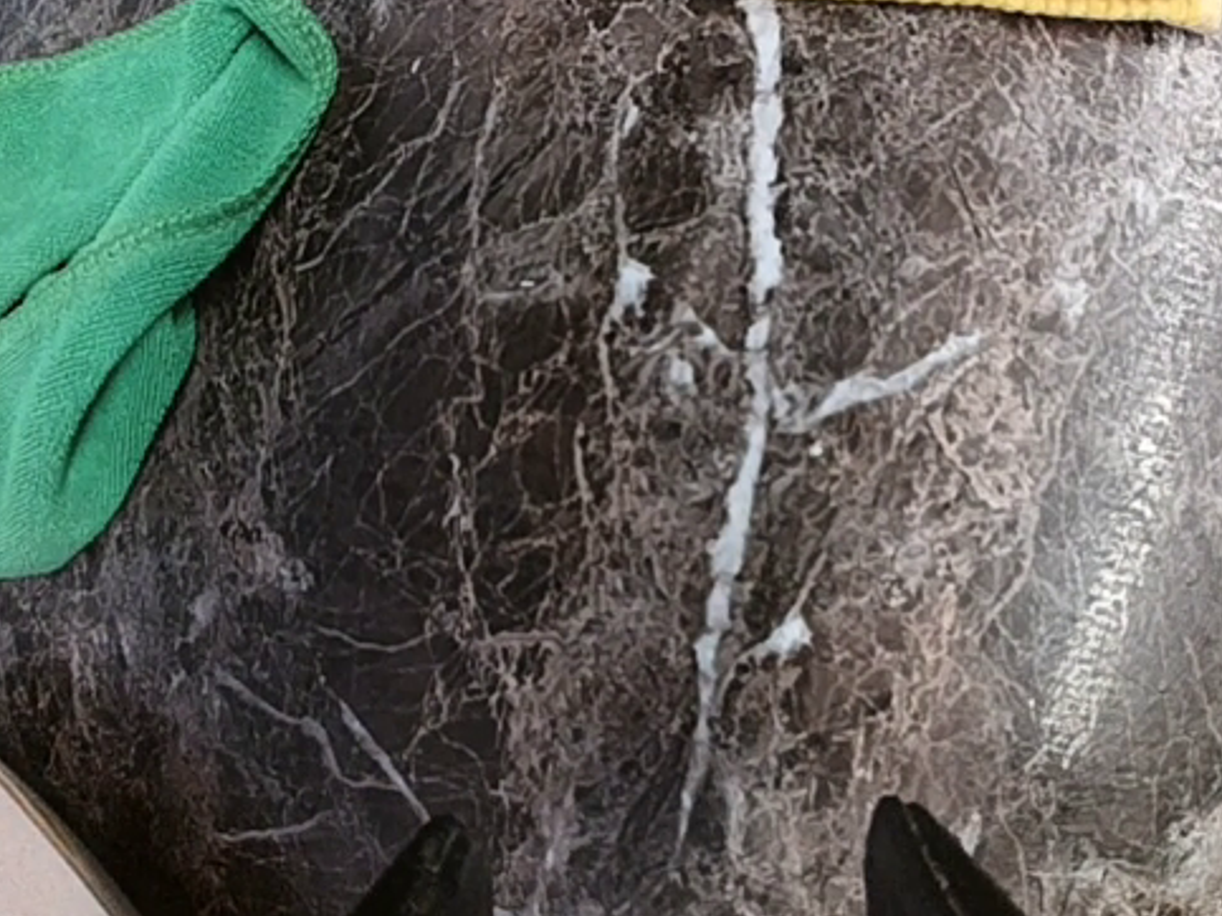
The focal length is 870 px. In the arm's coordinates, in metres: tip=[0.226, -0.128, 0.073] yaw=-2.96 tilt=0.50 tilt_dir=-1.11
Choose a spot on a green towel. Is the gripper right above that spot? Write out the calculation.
Green towel: at (54, 198)
Where the gripper would land: (728, 702)
Gap right in the picture ≈ -0.153 m
Gap up in the picture ≈ 0.107 m
Picture right, in the arm's axes = (cos(yaw), sin(yaw)) = (cos(-2.96), sin(-2.96)) = (-0.984, -0.181)
Picture up, in the arm's axes = (-sin(yaw), cos(yaw)) = (0.181, -0.984)
Move = gap right × picture right + gap up × picture up = -0.153 × (-0.984, -0.181) + 0.107 × (0.181, -0.984) = (0.170, -0.078) m
Goal = tip + move = (0.226, -0.128) + (0.170, -0.078) = (0.396, -0.206) m
Distance to move = √(0.170² + (-0.078)²) = 0.187 m
Lined up (within 0.02 m)? 0.187 ≥ 0.02, so no
